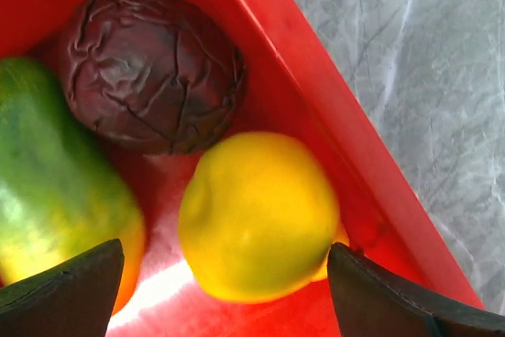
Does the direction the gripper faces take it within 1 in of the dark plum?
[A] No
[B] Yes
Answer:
A
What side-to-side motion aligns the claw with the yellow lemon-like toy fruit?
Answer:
Right: 0.6 in
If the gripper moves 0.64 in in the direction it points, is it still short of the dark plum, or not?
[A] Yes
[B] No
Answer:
A
